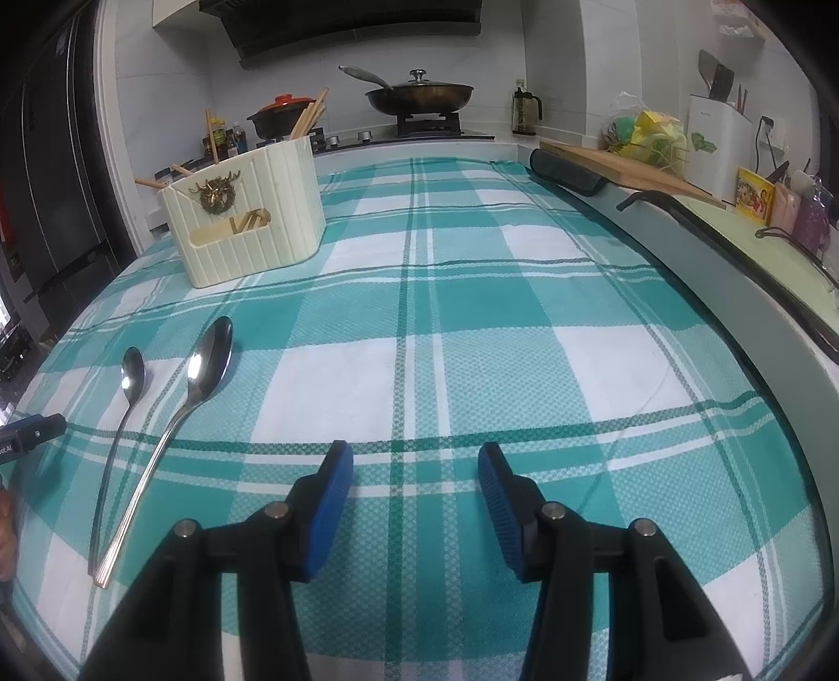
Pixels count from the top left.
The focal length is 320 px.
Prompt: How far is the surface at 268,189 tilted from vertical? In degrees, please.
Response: 0

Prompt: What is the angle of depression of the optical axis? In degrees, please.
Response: 41

